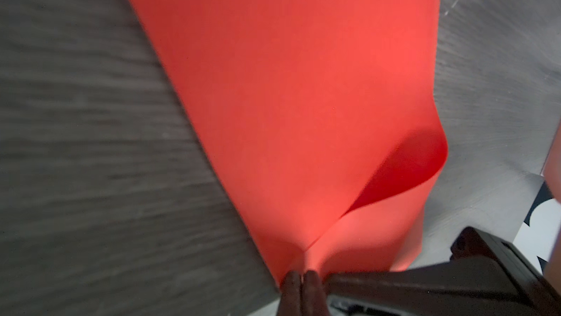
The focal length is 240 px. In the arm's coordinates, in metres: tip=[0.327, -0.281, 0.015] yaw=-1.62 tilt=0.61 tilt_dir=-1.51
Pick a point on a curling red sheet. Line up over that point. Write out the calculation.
Curling red sheet: pixel (292, 36)
Spot straight below the gripper: (291, 281)
Error right in the image: about -0.002 m
Error up in the image: about 0.085 m
Image right, in the arm's axes = (cos(yaw), sin(yaw)) = (cos(-1.62), sin(-1.62)) = (-0.049, -0.999)
Image up, in the arm's axes = (-sin(yaw), cos(yaw)) = (0.999, -0.049)
Move = error right * image right + error up * image up = -0.002 * (-0.049, -0.999) + 0.085 * (0.999, -0.049) = (0.085, -0.002) m
Target = tip + move = (0.327, -0.281) + (0.085, -0.002) = (0.412, -0.283) m
Length of the move = sqrt(0.085^2 + (-0.002)^2) = 0.085 m
Lined up to begin with (within 0.02 m)? 0.085 >= 0.02, so no
